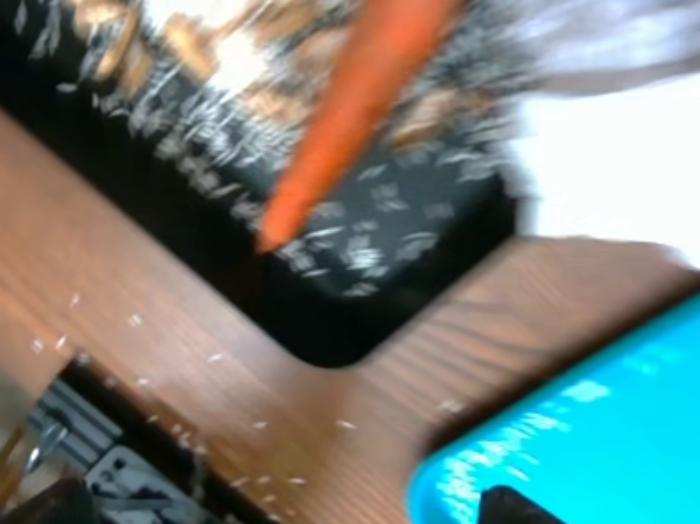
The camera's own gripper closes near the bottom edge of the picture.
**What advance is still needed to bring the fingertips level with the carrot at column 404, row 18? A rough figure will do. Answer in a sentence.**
The axial distance from the jaws to the carrot at column 404, row 18 is 12 cm.

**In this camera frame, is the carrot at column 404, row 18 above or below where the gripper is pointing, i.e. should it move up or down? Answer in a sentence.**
In the wrist camera image, pointing straight at the carrot at column 404, row 18 requires the gripper to move up.

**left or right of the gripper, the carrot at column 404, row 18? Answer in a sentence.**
Relative to my fingers, the carrot at column 404, row 18 is on my right.

